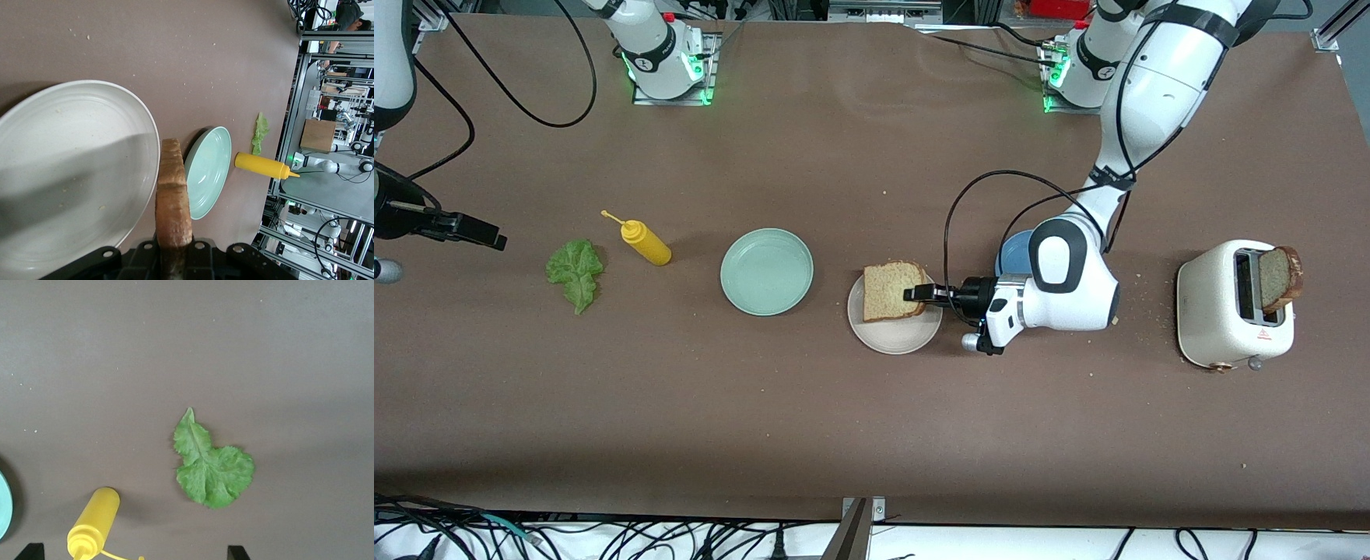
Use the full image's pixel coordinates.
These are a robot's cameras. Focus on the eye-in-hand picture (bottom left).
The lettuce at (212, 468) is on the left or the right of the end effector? Right.
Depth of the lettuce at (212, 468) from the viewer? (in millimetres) About 499 mm.
